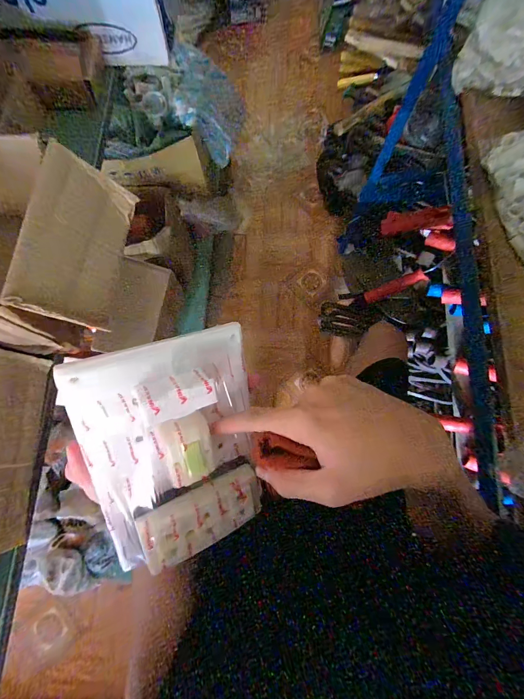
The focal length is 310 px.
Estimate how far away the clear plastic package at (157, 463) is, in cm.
24.3
